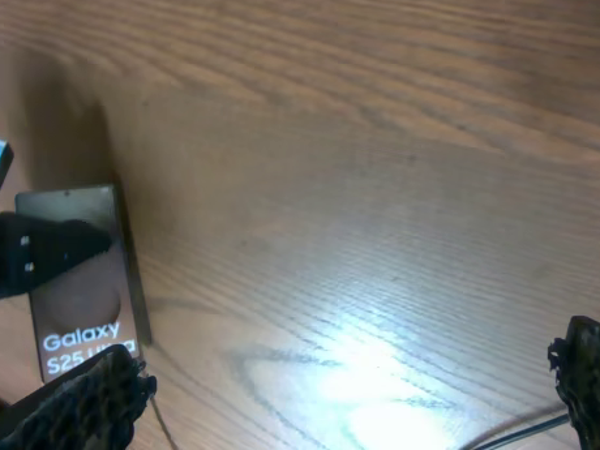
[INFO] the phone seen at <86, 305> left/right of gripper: left
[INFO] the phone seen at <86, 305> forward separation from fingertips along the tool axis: 226 mm
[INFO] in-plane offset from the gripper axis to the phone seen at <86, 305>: 217 mm to the left, 155 mm down
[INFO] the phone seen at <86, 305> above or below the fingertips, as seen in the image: above
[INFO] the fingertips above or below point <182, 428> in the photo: above
